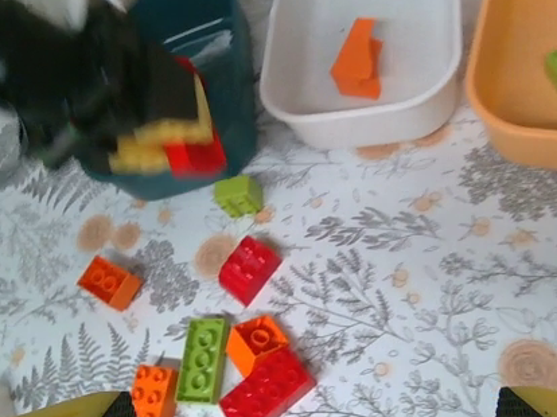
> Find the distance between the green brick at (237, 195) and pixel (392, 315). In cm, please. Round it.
16 centimetres.
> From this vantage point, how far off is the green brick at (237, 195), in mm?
438 millimetres.
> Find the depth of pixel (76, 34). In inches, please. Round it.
11 inches.
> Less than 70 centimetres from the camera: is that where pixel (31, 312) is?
Yes.
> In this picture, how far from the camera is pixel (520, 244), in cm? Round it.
36 centimetres.
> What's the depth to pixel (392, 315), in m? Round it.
0.37 metres.
